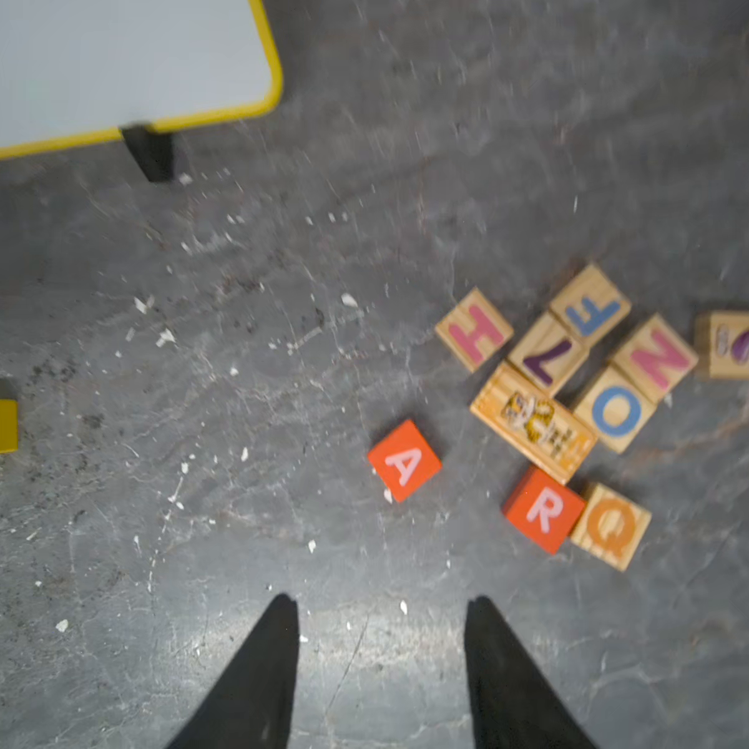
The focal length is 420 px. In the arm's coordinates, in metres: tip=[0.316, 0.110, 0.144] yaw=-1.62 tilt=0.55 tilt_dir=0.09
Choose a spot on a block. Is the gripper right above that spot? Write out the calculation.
Block: at (403, 460)
Spot straight below the gripper: (410, 498)
Gap right in the image ~ -0.004 m
Gap up in the image ~ 0.018 m
Image right, in the arm's axes = (cos(yaw), sin(yaw)) = (cos(-1.62), sin(-1.62)) = (-0.049, -0.999)
Image up, in the arm's axes = (-sin(yaw), cos(yaw)) = (0.999, -0.049)
Move = gap right * image right + gap up * image up = -0.004 * (-0.049, -0.999) + 0.018 * (0.999, -0.049) = (0.018, 0.003) m
New position = tip + move = (0.316, 0.110) + (0.018, 0.003) = (0.334, 0.113) m
Length of the move = sqrt(0.018**2 + 0.003**2) = 0.018 m
Lined up (within 0.02 m)? 0.018 < 0.02, so yes
